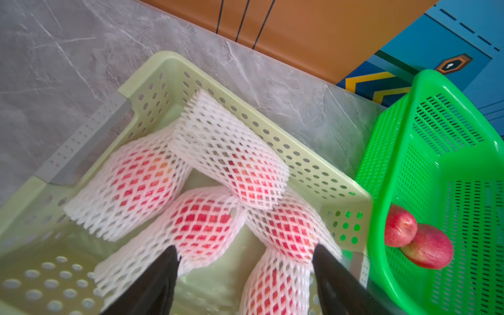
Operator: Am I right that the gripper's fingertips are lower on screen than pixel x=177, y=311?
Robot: no
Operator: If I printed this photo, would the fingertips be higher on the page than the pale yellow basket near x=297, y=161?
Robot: no
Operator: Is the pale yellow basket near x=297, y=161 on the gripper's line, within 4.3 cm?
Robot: no
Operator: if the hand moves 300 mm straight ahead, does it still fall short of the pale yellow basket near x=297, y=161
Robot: no
